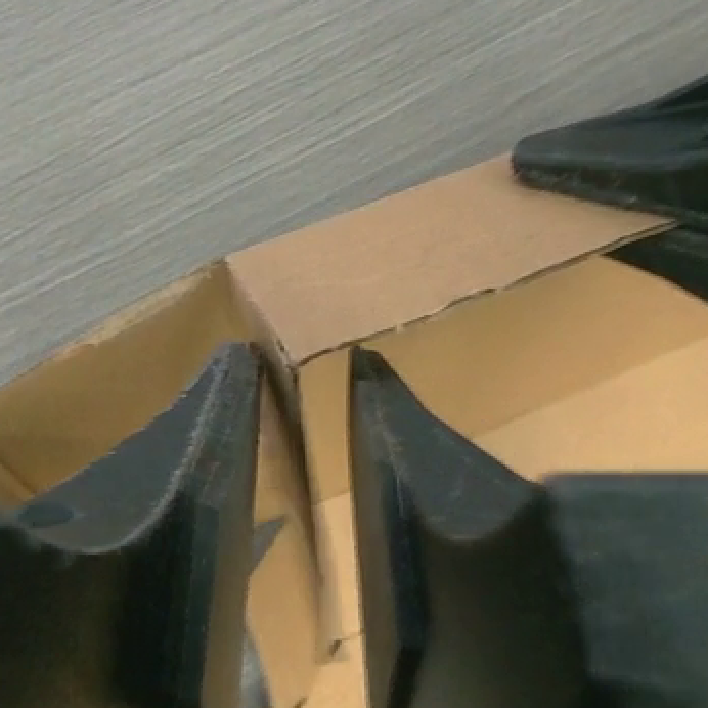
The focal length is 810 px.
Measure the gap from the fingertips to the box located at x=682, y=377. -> 26.6 cm
